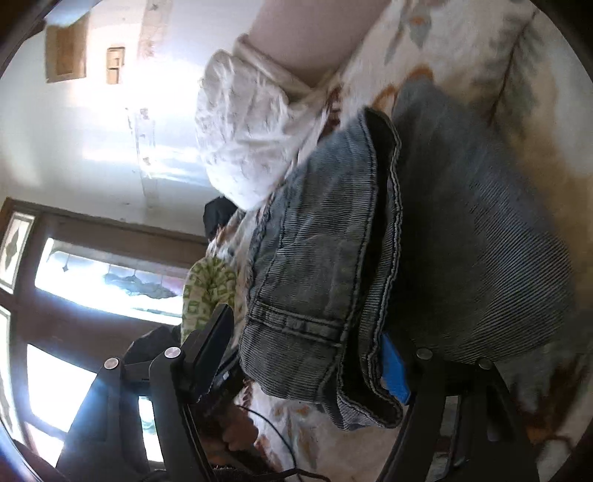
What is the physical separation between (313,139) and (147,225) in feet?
4.386

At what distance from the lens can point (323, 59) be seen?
31.8 cm

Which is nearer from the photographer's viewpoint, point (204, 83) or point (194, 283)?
point (204, 83)

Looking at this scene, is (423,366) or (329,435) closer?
(423,366)

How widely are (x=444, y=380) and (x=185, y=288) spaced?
28.18 inches

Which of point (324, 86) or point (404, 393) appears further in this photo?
point (324, 86)

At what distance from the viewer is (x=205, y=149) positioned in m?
0.548

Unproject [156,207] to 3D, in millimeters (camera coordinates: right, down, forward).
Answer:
(-879, -257, 1245)

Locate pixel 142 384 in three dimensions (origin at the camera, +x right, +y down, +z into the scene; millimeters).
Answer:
(-58, 52, 61)

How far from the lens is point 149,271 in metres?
1.184

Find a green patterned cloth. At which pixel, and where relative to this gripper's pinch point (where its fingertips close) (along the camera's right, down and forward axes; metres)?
(207, 285), offset (-0.281, 0.084, 0.556)

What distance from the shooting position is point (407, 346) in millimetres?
76

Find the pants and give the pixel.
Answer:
(315, 223)

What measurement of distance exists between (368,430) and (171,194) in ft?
4.429

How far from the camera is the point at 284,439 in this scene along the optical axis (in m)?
0.242

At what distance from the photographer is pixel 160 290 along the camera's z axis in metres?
1.180

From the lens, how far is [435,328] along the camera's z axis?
10.6 cm

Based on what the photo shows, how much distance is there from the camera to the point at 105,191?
41.10 inches

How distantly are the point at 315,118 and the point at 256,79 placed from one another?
155mm
